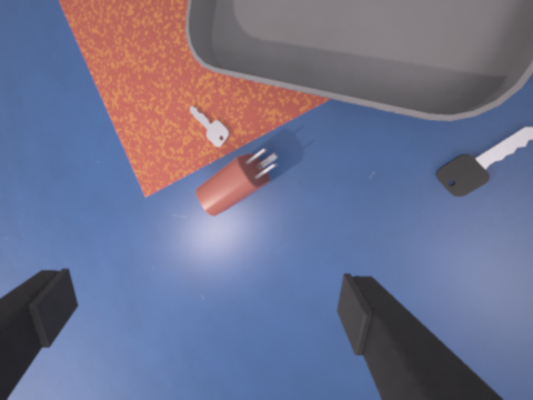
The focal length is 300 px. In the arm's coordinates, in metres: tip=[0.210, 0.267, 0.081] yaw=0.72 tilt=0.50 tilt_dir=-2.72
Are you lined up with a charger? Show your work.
Charger: at (234, 182)
Spot straight below the gripper: (314, 194)
Error right in the picture ≈ -0.048 m
Error up in the picture ≈ 0.012 m
Picture right, in the arm's axes = (cos(yaw), sin(yaw)) = (cos(0.72), sin(0.72)) = (0.752, 0.659)
Picture up, in the arm's axes = (-sin(yaw), cos(yaw)) = (-0.659, 0.752)
Move = error right × picture right + error up × picture up = -0.048 × (0.752, 0.659) + 0.012 × (-0.659, 0.752) = (-0.044, -0.023) m
New position = tip + move = (0.210, 0.267) + (-0.044, -0.023) = (0.166, 0.244) m
Length of the move = √((-0.044)² + (-0.023)²) = 0.050 m
Lined up (within 0.02 m)? 0.050 ≥ 0.02, so no
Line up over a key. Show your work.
Key: at (474, 168)
Spot straight below the gripper: (314, 194)
Error right in the picture ≈ 0.092 m
Error up in the picture ≈ 0.029 m
Picture right, in the arm's axes = (cos(yaw), sin(yaw)) = (cos(0.72), sin(0.72)) = (0.752, 0.659)
Picture up, in the arm's axes = (-sin(yaw), cos(yaw)) = (-0.659, 0.752)
Move = error right × picture right + error up × picture up = 0.092 × (0.752, 0.659) + 0.029 × (-0.659, 0.752) = (0.050, 0.082) m
New position = tip + move = (0.210, 0.267) + (0.050, 0.082) = (0.260, 0.349) m
Length of the move = √(0.050² + 0.082²) = 0.096 m
Lined up already (within 0.02 m)? 0.096 ≥ 0.02, so no
